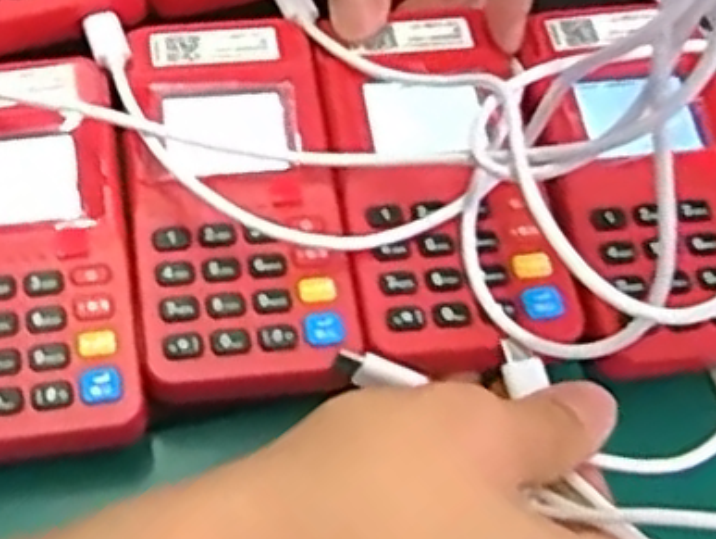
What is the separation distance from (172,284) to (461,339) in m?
0.081

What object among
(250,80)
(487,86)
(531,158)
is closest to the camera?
(531,158)

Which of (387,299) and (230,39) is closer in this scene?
(387,299)

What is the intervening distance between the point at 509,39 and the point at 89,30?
132 millimetres

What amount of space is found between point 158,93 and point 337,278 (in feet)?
0.272

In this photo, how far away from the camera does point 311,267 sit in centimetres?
30.3

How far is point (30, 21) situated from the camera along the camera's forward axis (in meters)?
0.326

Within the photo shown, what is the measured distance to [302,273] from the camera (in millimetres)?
302

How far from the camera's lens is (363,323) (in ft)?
0.971

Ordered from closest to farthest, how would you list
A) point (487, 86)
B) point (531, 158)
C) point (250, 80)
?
point (531, 158) → point (487, 86) → point (250, 80)

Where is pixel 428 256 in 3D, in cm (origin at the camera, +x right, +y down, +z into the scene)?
(2.0, -0.4, 30.8)

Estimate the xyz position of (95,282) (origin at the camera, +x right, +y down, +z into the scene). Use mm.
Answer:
(-73, 4, 292)

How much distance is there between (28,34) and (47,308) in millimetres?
95

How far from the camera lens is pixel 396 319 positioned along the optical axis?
297 mm

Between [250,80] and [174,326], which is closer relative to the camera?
[174,326]

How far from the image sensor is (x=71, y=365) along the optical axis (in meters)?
0.279

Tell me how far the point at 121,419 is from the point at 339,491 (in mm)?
92

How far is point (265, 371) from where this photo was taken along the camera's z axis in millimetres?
287

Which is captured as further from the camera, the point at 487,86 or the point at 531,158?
the point at 487,86

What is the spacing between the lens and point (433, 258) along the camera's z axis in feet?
1.005

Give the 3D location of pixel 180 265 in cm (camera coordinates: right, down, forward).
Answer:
(-5.0, -0.1, 29.8)

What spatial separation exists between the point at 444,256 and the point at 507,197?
28mm

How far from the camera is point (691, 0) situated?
0.220 m
